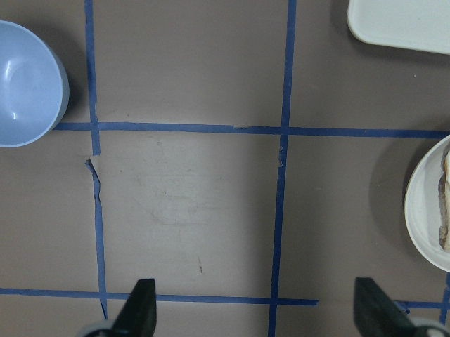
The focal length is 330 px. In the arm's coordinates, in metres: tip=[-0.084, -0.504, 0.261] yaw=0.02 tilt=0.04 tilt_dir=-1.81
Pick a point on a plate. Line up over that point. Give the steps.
Plate: at (422, 210)
Going straight down, the gripper lands at: (239, 182)
Error right in the image ~ 0.240 m
Error up in the image ~ -0.041 m
Image right, in the arm's axes = (cos(yaw), sin(yaw)) = (cos(0.02), sin(0.02)) = (1.000, 0.020)
Image up, in the arm's axes = (-sin(yaw), cos(yaw)) = (-0.020, 1.000)
Move = error right * image right + error up * image up = 0.240 * (1.000, 0.020) + (-0.041) * (-0.020, 1.000) = (0.241, -0.036) m
Goal = tip + move = (-0.084, -0.504) + (0.241, -0.036) = (0.157, -0.540) m
Distance to move = sqrt(0.241**2 + (-0.036)**2) = 0.244 m
Lined up before moving (within 0.02 m)? 0.244 >= 0.02, so no
